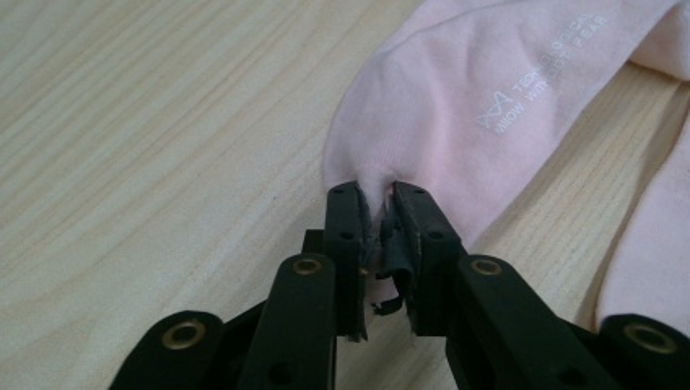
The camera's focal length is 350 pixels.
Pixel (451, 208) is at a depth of 4 in.
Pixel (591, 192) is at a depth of 5 in.
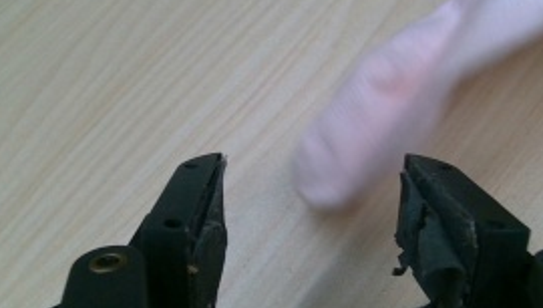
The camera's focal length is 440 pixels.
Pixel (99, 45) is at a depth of 8 in.
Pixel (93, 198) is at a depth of 7 in.
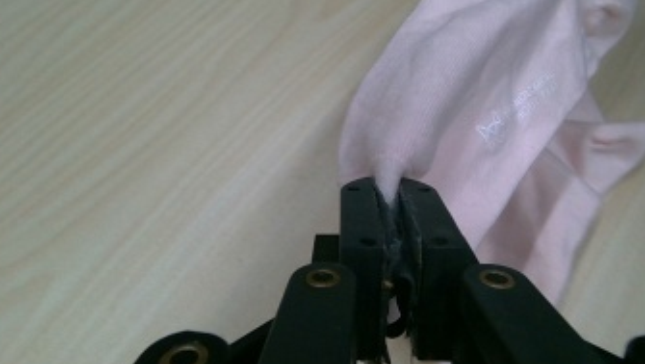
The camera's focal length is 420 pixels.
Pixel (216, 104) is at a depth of 9 in.
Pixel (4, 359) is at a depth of 7 in.
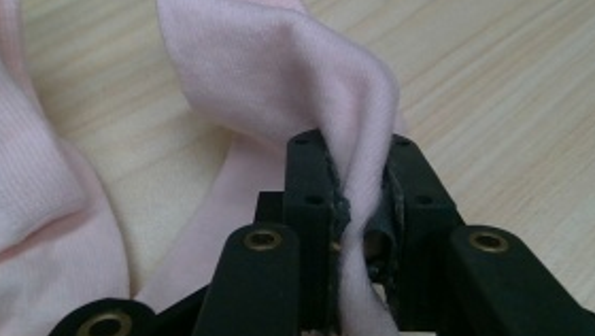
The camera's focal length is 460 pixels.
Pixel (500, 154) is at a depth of 5 in.
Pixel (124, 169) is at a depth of 5 in.
